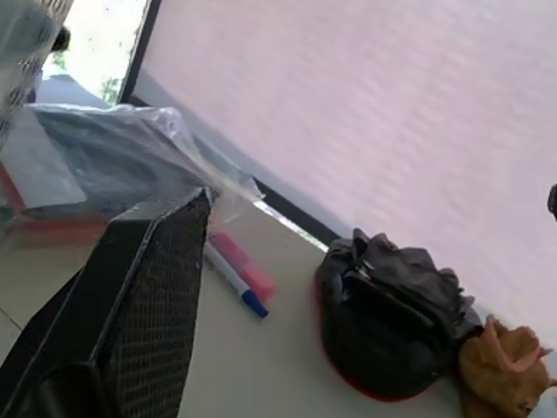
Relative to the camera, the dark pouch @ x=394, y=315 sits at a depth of 56.3 centimeters.
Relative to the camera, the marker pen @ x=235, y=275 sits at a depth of 61.0 centimeters.
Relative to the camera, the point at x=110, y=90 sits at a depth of 114.5 centimeters.
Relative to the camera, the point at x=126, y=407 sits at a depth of 6.6 centimeters.
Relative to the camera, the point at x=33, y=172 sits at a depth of 51.8 centimeters.
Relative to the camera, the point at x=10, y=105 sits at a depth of 21.3 centimeters.
